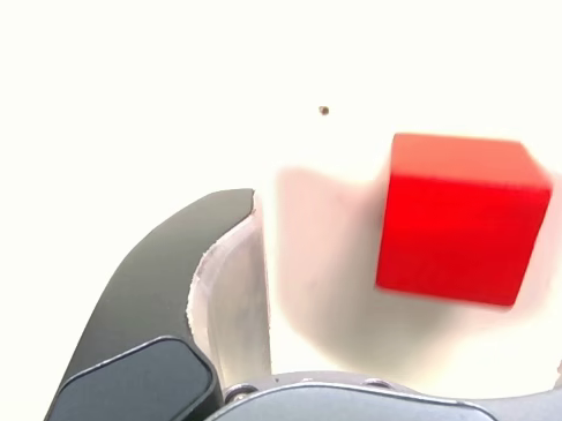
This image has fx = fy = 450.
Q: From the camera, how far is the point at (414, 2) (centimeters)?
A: 14.0 cm.
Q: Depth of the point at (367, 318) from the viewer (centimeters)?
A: 19.2 cm.
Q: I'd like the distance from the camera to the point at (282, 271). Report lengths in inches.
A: 7.6 in.
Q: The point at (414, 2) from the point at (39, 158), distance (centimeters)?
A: 16.7 cm.
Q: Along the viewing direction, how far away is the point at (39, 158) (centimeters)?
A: 20.2 cm.
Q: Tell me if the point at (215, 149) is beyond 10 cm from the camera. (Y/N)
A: Y.
